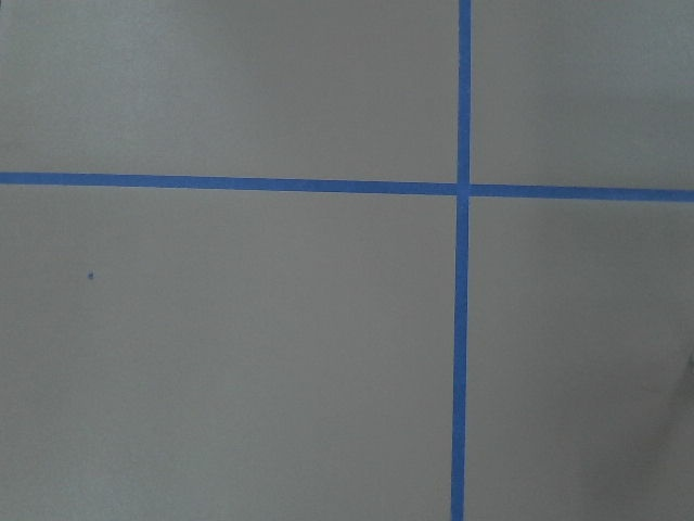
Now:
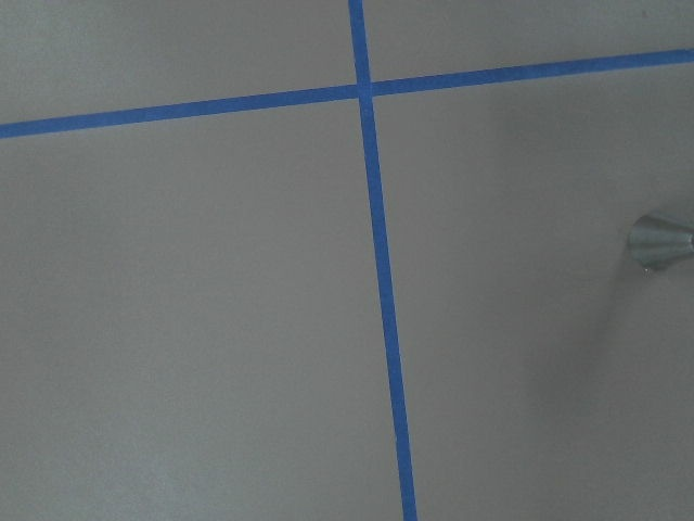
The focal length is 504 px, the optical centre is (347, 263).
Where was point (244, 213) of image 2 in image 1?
[340, 282]
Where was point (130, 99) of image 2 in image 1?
[257, 169]
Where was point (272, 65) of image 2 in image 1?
[385, 158]
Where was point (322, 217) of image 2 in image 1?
[410, 296]
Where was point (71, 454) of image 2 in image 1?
[143, 483]
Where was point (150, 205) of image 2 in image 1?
[258, 263]
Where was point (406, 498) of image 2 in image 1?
out of view
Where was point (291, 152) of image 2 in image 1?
[390, 234]
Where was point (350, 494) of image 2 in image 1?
out of view
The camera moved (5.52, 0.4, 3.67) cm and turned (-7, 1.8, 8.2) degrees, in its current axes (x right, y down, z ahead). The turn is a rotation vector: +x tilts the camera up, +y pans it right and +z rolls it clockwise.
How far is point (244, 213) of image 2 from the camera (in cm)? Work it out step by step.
Same point in image 1: (340, 282)
Lens distortion: small
Corrected for the turn = (340, 282) rotated by (7, -1.8, -8.2) degrees = (323, 222)
Shift in x = 323 - 244 = 79 px
Pixels from centre = 323 - 347 = -24 px
Depth = (focal length * move right - pixels from centre * move ahead) / shift = (504 * 5.52 - (-24) * 3.67) / 79 = (2782.08 - (-88.08)) / 79 = 2870.16 / 79 = 36.3 cm
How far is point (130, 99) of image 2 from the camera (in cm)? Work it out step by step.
Same point in image 1: (257, 169)
Lens distortion: small
Corrected for the turn = (257, 169) rotated by (7, -1.8, -8.2) degrees = (220, 119)
Shift in x = 220 - 130 = 90 px
Pixels from centre = 220 - 347 = -127 px
Depth = (focal length * move right - pixels from centre * move ahead) / shift = (504 * 5.52 - (-127) * 3.67) / 90 = (2782.08 - (-466.09)) / 90 = 3248.17 / 90 = 36.1 cm
